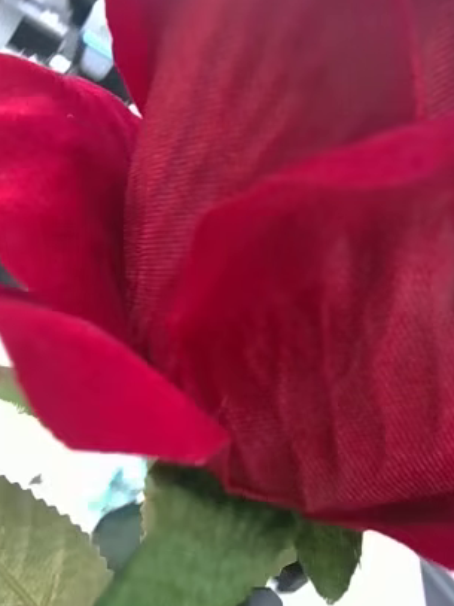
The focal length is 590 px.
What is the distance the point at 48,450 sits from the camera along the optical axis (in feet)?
2.08

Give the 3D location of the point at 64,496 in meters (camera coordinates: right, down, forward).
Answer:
(-0.167, 0.199, 0.592)

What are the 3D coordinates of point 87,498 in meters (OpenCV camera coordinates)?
(-0.147, 0.205, 0.605)

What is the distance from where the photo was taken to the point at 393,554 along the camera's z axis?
32.97 inches

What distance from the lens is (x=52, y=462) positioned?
24.58 inches

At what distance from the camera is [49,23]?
587.8 cm

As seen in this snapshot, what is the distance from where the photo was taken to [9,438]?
62.1 centimetres

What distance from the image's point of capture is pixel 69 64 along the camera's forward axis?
2314mm

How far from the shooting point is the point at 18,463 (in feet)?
1.95

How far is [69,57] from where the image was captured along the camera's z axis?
2.31m

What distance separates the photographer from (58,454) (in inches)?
25.07
